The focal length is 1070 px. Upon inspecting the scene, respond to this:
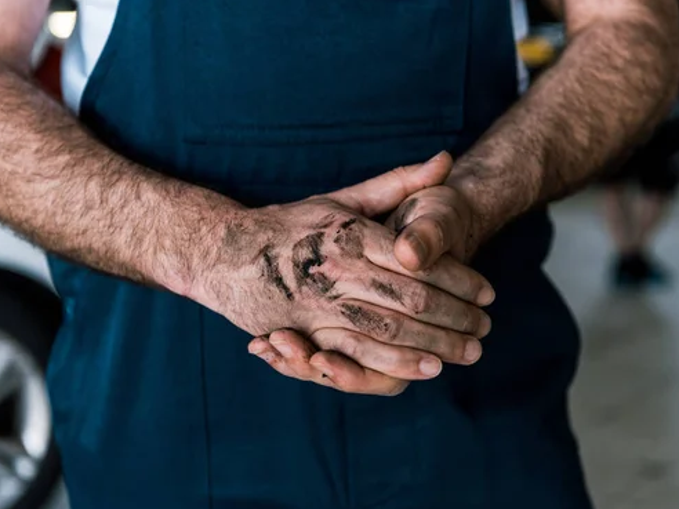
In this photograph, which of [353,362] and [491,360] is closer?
[353,362]

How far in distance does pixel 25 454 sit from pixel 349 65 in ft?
5.99

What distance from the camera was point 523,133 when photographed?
1.09 metres

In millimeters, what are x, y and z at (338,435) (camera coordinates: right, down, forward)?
(-1, 186, 1098)

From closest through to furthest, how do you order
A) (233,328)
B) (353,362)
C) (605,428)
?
(353,362)
(233,328)
(605,428)

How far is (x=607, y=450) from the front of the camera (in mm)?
3289

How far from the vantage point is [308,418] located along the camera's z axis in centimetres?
109

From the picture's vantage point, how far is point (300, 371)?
2.93ft

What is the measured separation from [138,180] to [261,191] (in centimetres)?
13

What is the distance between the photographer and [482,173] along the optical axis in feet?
3.42

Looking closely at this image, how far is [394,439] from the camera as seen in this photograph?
1109 millimetres

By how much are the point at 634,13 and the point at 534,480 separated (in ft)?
1.75

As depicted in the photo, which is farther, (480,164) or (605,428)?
(605,428)

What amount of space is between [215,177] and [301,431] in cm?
27

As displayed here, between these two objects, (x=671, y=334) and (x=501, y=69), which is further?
(x=671, y=334)

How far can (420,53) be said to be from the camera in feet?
3.55

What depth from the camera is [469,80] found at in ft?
3.68

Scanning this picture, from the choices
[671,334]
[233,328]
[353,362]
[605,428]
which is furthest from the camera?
[671,334]

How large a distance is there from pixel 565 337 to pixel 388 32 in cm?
40

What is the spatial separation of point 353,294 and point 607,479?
2427 mm

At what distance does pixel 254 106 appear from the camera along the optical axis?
3.44 feet

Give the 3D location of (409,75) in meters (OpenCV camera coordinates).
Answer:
(0.07, -0.18, 1.08)

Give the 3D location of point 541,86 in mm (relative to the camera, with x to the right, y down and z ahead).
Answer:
(216, -180, 1142)
